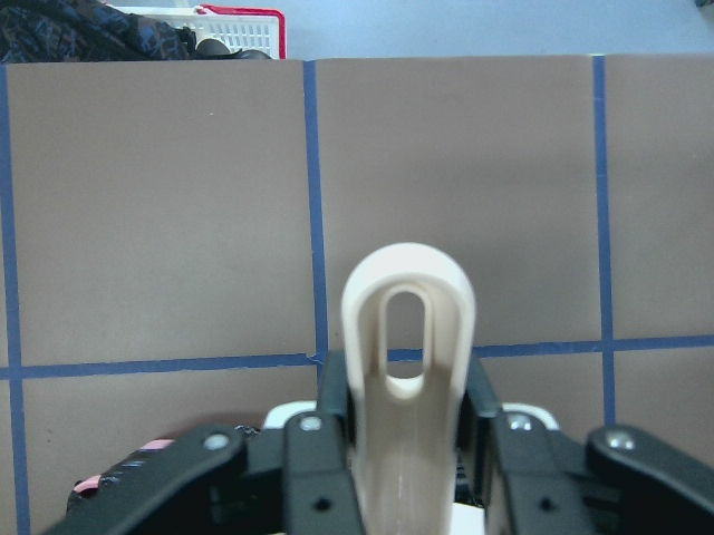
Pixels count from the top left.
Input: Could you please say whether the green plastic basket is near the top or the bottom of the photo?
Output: Near the top, but it's white
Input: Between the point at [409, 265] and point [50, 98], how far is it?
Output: 15.6 inches
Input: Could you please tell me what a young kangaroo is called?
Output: A joey
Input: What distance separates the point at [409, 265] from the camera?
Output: 4.6 inches
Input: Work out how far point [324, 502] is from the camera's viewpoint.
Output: 3.3 inches
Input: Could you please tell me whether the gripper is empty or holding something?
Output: Holding something
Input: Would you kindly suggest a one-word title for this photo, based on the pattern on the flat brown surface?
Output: Gridlines
